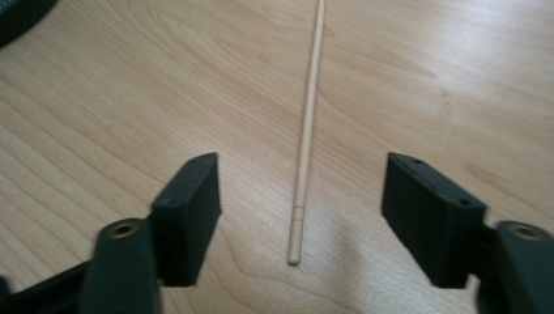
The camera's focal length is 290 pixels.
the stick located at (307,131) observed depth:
15.2 cm
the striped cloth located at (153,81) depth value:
not visible
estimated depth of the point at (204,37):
19.2 cm
